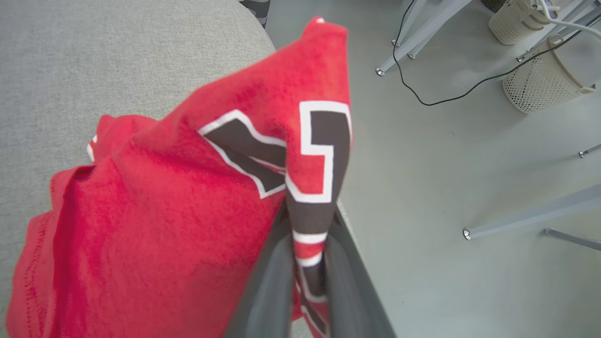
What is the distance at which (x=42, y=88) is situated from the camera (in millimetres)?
181

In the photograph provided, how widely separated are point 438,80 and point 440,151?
1.189 feet

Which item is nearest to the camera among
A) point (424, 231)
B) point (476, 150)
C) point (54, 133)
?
point (54, 133)

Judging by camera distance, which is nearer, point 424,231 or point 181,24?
point 181,24

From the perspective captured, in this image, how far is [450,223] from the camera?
2.690 ft

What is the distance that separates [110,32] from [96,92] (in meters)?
0.078

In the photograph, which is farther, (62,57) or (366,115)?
(366,115)

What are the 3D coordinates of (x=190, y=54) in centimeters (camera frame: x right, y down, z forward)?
(-11.9, -12.4, 25.0)

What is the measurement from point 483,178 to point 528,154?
40.1 centimetres

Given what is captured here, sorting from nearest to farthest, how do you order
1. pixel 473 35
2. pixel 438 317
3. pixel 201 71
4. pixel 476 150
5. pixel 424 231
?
pixel 201 71 → pixel 438 317 → pixel 424 231 → pixel 476 150 → pixel 473 35

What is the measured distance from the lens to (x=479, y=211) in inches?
34.42

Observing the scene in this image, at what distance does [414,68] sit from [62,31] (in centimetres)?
112.9

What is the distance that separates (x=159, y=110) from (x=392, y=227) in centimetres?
70.8

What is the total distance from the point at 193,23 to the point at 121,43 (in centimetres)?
8.5

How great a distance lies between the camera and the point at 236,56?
275 millimetres

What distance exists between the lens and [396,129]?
0.875m

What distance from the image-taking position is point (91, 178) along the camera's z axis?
0.145m

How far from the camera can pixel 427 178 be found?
86.1cm

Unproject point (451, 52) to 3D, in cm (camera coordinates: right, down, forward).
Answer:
(75.2, -56.9, 111.8)

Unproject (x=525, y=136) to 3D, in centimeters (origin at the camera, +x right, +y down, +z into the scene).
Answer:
(113.6, -15.4, 111.6)

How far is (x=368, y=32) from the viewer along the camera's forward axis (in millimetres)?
991

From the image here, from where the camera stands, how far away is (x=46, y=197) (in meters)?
0.157

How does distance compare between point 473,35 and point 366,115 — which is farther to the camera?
point 473,35
